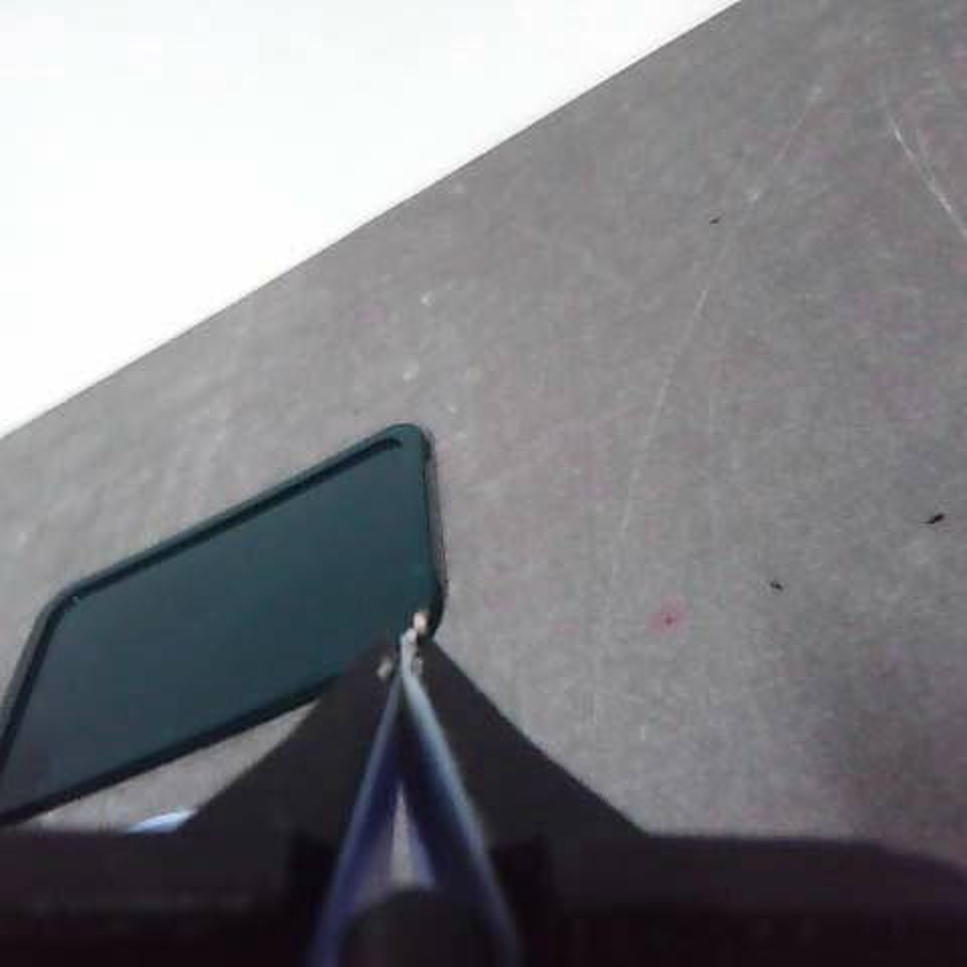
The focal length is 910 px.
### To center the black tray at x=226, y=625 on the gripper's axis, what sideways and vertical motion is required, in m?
You'd move 0.089m to the left and 0.160m down.

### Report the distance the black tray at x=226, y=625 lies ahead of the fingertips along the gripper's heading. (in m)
Approx. 0.294m.

